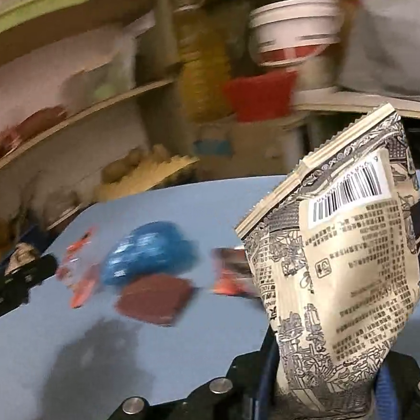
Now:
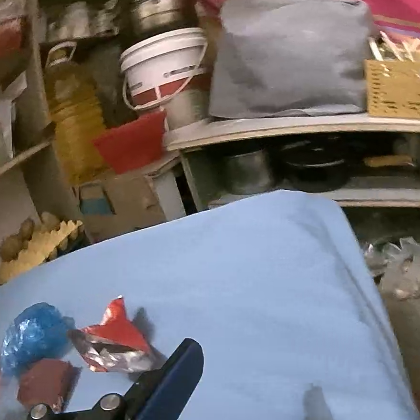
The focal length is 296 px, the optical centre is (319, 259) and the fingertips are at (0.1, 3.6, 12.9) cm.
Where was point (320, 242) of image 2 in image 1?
out of view
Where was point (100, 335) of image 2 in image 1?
[242, 258]
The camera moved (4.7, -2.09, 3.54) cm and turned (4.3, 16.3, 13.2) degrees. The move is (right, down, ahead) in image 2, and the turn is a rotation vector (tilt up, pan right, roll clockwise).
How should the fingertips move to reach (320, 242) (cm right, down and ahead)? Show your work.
In image 1: out of view, so can't triangulate
Estimated depth ≈ 32.6 cm
Right of the camera = (x - centre x) * depth / focal length = (320 - 319) * 32.6 / 296 = 0.1 cm
Down from the camera = (y - centre y) * depth / focal length = (242 - 259) * 32.6 / 296 = -1.9 cm
From the fingertips = (right, down, depth) - fingertips = (0.1, -1.9, 32.6) - (0.1, 3.6, 12.9) = (0.0, -5.5, 19.7) cm
Is that point where the fingertips would close? no
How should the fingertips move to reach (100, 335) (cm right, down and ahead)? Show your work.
In image 1: (242, 258)
Lens distortion: too large to triangulate
Estimated depth ≈ 17.5 cm
Right of the camera ≈ -16.9 cm
Down from the camera ≈ 5.9 cm
From the fingertips = (right, down, depth) - fingertips = (-16.9, 5.9, 17.5) - (0.1, 3.6, 12.9) = (-17.0, 2.3, 4.6) cm
Is that point where the fingertips would close? no
